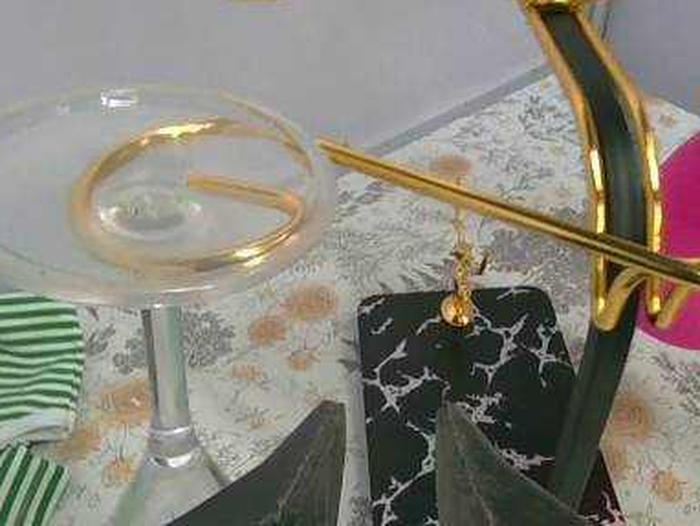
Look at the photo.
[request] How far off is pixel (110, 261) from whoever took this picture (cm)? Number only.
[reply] 12.6
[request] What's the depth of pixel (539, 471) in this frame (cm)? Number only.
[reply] 40.0
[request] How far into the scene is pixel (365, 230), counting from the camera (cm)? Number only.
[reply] 60.6
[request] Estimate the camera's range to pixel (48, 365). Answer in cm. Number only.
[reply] 48.8
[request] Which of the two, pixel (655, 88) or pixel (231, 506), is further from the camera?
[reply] pixel (655, 88)
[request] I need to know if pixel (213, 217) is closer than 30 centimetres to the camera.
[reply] Yes.
